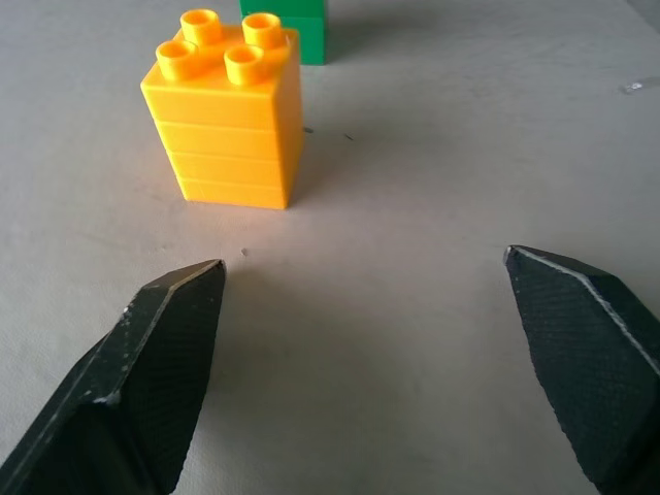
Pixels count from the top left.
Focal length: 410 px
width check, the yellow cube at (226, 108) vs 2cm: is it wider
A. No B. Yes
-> B
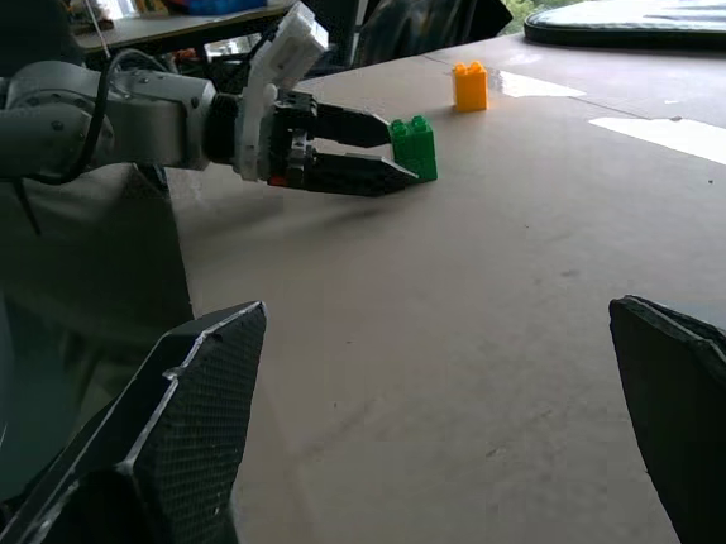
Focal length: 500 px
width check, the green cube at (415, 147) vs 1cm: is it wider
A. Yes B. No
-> A
